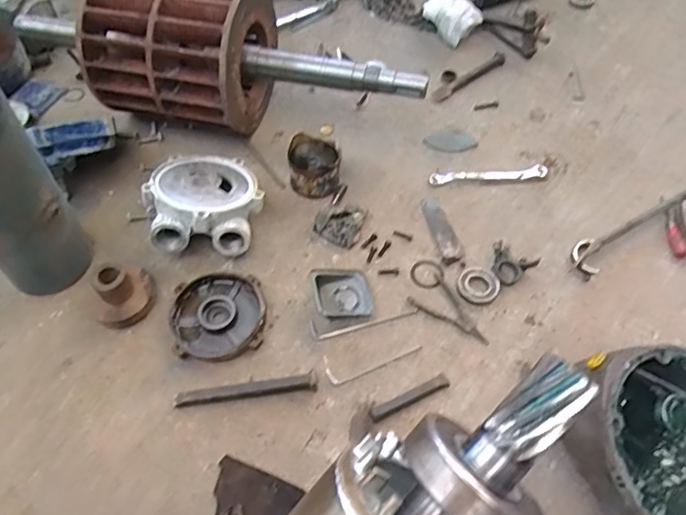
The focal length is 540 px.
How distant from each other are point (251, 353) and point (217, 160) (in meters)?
0.404

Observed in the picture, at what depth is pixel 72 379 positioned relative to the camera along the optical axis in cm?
86.5

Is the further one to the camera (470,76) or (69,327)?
(470,76)

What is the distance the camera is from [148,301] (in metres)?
0.908

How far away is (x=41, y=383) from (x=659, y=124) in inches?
51.96

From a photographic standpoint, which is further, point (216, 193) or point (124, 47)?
point (124, 47)

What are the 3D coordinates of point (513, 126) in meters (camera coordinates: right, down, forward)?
(0.365, -0.282, 1.172)

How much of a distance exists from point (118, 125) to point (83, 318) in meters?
0.514

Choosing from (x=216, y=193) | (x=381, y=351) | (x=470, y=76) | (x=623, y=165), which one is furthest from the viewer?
(x=470, y=76)

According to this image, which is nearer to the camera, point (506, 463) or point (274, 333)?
point (506, 463)

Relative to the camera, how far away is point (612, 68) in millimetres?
1285

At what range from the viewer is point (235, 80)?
101.3cm

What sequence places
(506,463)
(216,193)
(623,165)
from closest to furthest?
(506,463) < (216,193) < (623,165)

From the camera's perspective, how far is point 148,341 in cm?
89.7

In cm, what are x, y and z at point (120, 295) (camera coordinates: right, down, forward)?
(-37.4, 6.4, 87.8)

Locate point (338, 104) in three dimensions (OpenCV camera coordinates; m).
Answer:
(-0.012, -0.349, 1.227)

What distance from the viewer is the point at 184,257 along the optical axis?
3.193ft

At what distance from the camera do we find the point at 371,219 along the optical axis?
1022 mm

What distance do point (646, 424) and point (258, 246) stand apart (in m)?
0.662

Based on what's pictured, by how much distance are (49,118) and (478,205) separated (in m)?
1.094

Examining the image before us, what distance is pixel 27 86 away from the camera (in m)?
1.418

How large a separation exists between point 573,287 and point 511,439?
0.802 metres

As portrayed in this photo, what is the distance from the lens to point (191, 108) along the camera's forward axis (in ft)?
3.572
